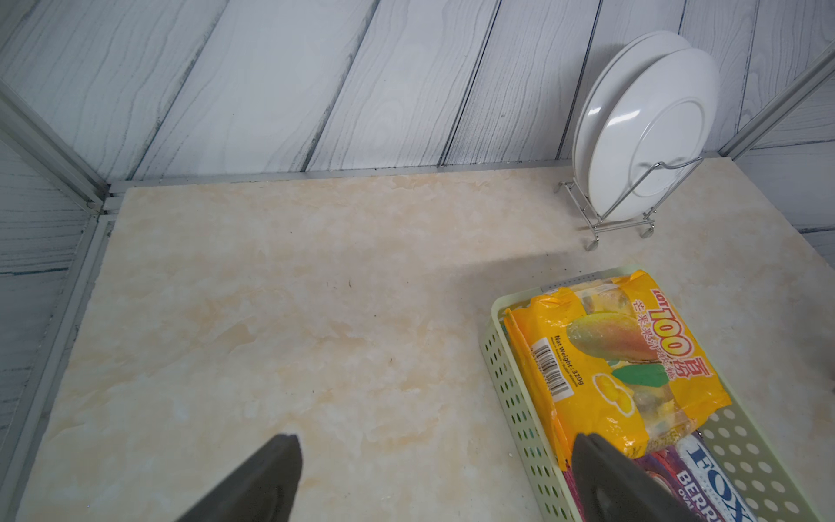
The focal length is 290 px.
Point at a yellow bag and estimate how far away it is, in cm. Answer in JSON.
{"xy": [619, 374], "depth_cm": 24.4}
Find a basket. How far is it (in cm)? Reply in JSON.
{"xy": [740, 450], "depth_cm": 27.2}
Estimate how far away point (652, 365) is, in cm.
25.2
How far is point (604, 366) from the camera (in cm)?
24.6
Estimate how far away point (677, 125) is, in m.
0.360
